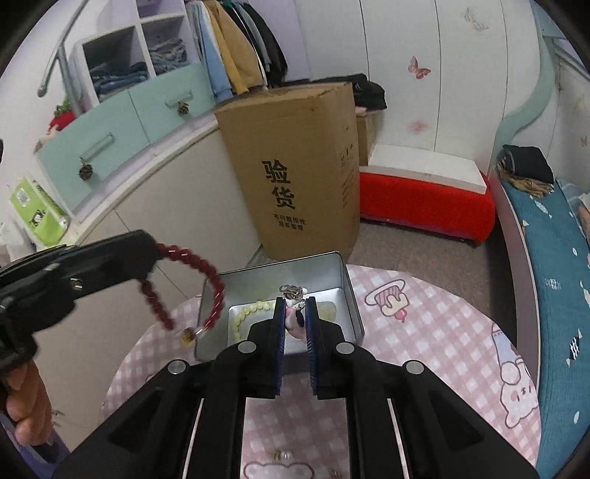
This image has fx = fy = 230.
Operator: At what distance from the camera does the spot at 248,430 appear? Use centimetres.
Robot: approx. 16.9 cm
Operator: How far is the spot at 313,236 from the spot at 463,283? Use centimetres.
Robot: approx. 80.3 cm
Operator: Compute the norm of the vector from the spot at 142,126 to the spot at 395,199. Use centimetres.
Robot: approx. 115.7 cm
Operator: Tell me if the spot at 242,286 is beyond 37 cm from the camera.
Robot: no
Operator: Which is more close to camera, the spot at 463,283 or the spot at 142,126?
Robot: the spot at 142,126
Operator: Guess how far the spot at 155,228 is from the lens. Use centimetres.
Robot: approx. 65.8 cm
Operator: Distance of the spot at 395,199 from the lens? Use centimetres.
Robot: approx. 106.4 cm
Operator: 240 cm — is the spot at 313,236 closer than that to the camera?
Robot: yes
